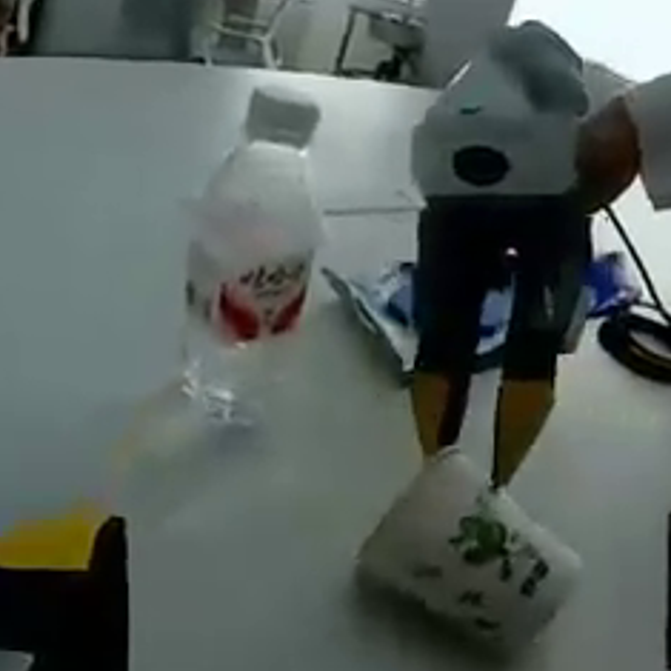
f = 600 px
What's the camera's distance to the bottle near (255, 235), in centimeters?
25.7 centimeters.

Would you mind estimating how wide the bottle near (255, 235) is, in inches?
2.3 inches.

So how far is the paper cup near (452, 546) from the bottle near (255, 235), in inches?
6.1 inches.

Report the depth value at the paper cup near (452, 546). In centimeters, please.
21.6 centimeters.

